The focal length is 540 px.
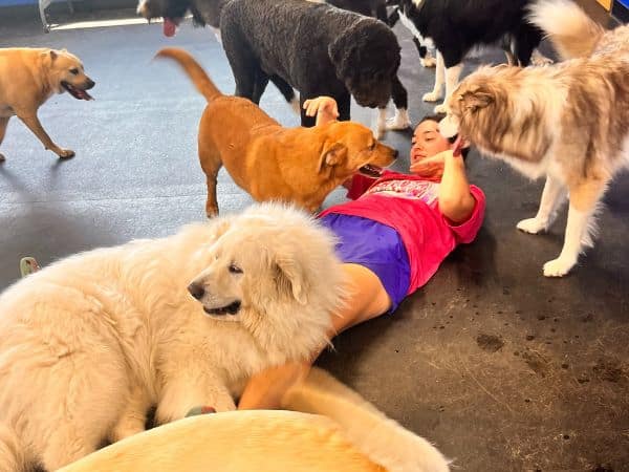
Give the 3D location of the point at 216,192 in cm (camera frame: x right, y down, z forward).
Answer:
(-52, -23, 284)

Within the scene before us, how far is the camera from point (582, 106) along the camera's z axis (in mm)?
1862

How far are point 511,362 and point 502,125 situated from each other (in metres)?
0.84

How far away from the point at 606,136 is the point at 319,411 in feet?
4.56

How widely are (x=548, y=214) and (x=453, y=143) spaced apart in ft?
1.69

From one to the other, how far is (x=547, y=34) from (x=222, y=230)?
2.12m

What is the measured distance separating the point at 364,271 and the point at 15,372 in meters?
1.07

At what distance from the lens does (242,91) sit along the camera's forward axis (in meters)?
3.19

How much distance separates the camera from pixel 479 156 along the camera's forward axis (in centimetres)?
298

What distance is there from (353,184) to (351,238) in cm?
55

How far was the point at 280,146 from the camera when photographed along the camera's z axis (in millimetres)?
2109

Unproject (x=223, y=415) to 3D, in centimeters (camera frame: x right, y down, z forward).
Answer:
(-13, 27, 80)

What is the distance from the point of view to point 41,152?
361 centimetres

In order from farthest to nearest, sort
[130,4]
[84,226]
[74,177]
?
[130,4] > [74,177] > [84,226]

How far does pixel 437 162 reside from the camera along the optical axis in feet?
7.65

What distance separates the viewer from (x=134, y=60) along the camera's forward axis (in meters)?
5.01

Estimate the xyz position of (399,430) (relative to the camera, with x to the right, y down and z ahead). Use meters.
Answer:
(0.17, 0.38, 1.06)

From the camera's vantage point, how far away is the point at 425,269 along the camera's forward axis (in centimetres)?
208

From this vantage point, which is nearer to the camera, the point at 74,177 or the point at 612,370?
the point at 612,370

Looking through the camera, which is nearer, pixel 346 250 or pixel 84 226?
pixel 346 250

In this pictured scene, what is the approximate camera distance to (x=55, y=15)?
20.7 ft

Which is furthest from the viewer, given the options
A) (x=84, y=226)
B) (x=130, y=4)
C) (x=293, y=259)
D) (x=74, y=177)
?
(x=130, y=4)

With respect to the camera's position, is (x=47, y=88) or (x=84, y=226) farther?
(x=47, y=88)
